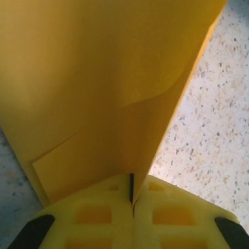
what in-plane offset gets the end effector aligned with the paper at (85,37) in the wrist cam view
Use centimeters. Roughly is fine. Return JSON. Positive means right and up. Answer: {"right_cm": -2, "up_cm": 5}
